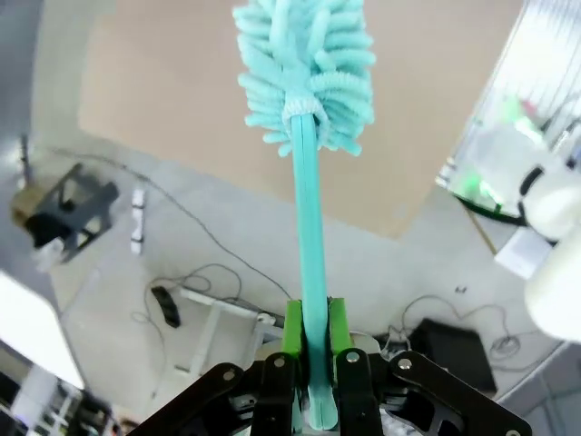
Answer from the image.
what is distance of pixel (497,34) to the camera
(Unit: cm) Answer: 34.2
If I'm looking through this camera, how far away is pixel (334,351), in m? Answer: 0.110
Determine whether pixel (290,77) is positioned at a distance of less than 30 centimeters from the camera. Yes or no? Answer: yes
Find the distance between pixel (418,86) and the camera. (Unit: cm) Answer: 40.2
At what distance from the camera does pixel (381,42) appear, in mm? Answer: 378
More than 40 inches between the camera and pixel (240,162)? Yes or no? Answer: no
